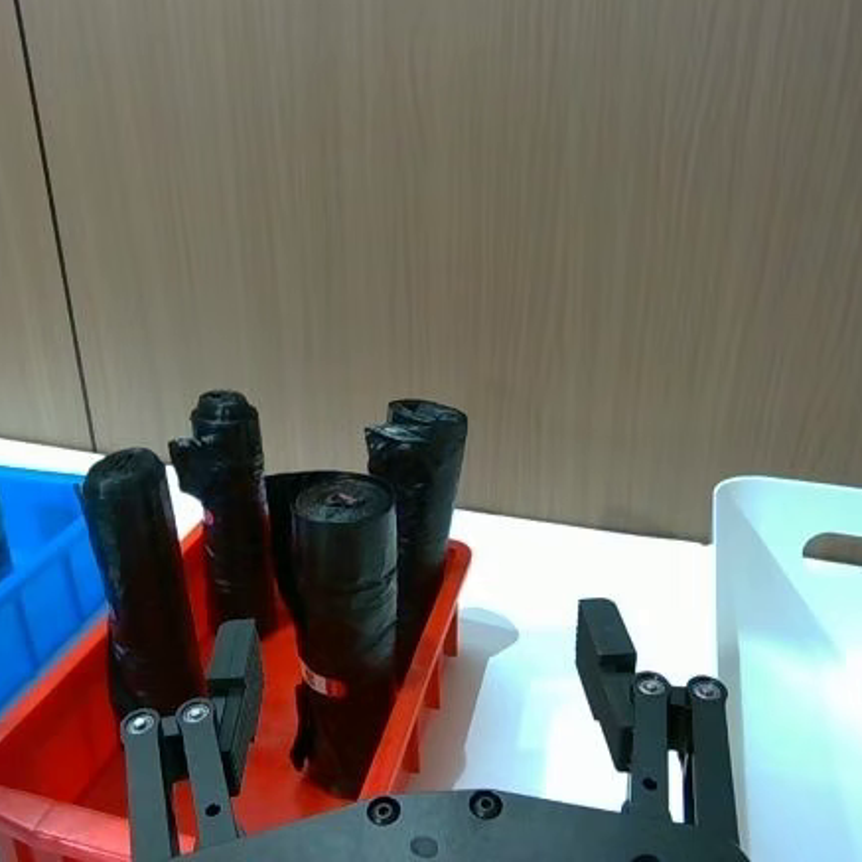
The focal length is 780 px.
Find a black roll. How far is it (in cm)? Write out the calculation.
Pixel: (152, 644)
Edges: (104, 587), (182, 576)
Size in pixels = sqrt((182 - 104)^2 + (587 - 576)^2) = 79 px
Actual size: about 3.7 cm
Depth = focal length * actual size / size in pixels = 780 * 3.7 / 79 = 36.5 cm
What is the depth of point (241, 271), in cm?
64.2
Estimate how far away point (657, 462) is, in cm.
59.1
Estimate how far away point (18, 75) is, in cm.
63.8
